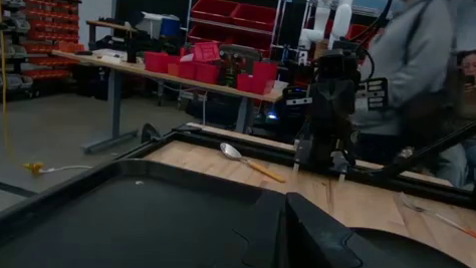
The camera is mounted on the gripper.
Along its own axes, the gripper should go toward the tray seen at (143,212) by 182 millimeters left and 189 millimeters down.
Along the tool axis, the tray seen at (143,212) sits beyond the tool tip by 324 millimeters.
